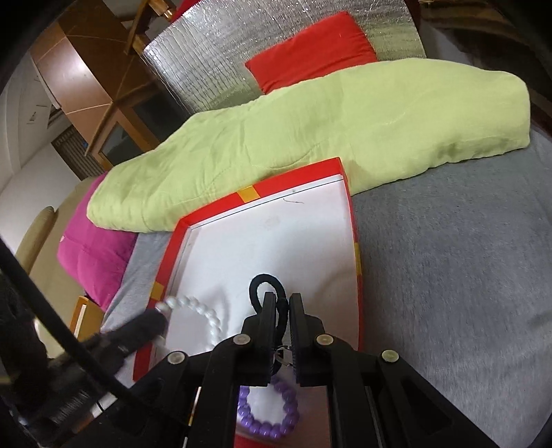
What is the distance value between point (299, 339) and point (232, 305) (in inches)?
5.24

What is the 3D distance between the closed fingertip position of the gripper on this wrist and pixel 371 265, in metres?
0.08

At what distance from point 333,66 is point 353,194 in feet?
1.67

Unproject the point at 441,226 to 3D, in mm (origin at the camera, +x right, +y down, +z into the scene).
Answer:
(142, -14, 147)

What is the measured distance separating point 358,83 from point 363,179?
0.486ft

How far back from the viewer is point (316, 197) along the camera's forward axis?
0.752 feet

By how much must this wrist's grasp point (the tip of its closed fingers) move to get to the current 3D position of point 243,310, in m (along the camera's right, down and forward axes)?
(-0.035, 0.027, 0.062)

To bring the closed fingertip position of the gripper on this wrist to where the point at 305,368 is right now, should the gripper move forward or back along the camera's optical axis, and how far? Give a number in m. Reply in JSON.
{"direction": "back", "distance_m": 0.060}

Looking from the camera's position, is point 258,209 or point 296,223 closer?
point 296,223

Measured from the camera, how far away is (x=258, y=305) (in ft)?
0.48

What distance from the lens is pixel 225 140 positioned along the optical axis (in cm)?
27.7

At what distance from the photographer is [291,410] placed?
11.4 cm

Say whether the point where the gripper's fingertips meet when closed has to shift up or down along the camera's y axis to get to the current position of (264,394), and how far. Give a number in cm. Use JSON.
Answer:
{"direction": "down", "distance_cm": 8.0}

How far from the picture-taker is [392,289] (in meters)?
0.14

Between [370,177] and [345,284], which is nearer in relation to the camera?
[345,284]

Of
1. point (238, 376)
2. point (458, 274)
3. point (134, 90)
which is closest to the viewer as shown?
point (238, 376)

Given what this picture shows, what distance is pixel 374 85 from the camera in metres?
0.20

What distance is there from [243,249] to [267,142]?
0.14m

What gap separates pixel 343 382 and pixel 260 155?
25.0 centimetres

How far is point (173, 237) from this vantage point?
30.7 centimetres

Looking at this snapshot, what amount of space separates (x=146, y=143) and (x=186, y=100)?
0.25m

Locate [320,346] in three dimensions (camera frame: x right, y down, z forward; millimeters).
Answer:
(16, 41, 76)

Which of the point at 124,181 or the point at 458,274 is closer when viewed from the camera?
the point at 458,274

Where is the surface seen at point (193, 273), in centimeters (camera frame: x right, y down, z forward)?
(-11.6, 4.1, 26.7)

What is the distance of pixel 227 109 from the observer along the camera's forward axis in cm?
50.1

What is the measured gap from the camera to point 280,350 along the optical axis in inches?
5.06

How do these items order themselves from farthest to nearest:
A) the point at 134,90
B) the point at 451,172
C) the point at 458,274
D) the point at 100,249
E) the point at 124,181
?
the point at 134,90, the point at 100,249, the point at 124,181, the point at 451,172, the point at 458,274
